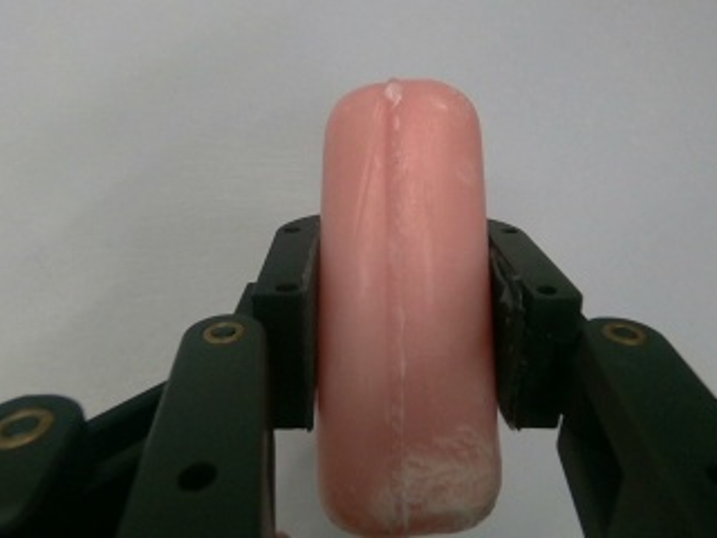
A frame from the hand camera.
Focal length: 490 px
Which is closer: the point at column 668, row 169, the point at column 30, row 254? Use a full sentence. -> For the point at column 668, row 169 versus the point at column 30, row 254, closer to the camera is the point at column 30, row 254.
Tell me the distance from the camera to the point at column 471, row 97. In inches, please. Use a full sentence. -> The depth of the point at column 471, row 97 is 7.3 inches.
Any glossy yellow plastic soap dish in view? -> Nope.
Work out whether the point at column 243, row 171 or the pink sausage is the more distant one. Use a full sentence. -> From the camera's viewpoint, the farther of the point at column 243, row 171 and the pink sausage is the point at column 243, row 171.
